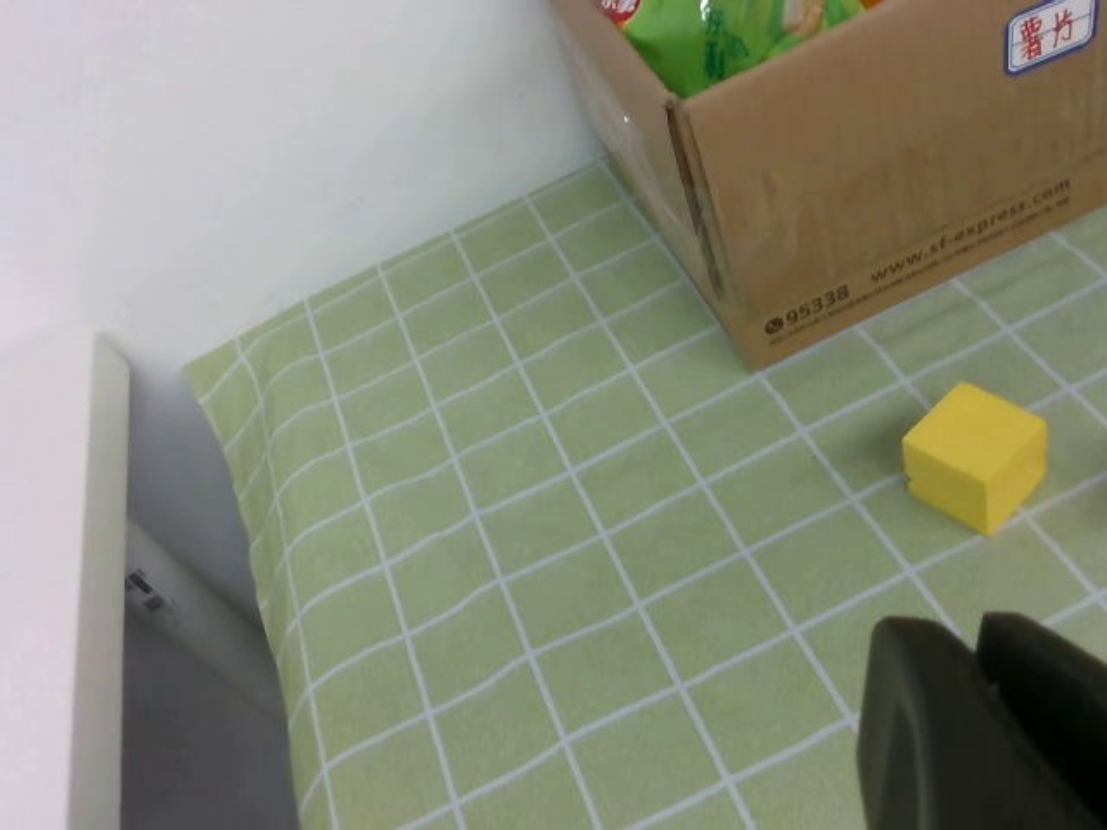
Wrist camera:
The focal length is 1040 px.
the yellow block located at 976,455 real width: 5 centimeters
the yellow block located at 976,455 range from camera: 38 centimeters
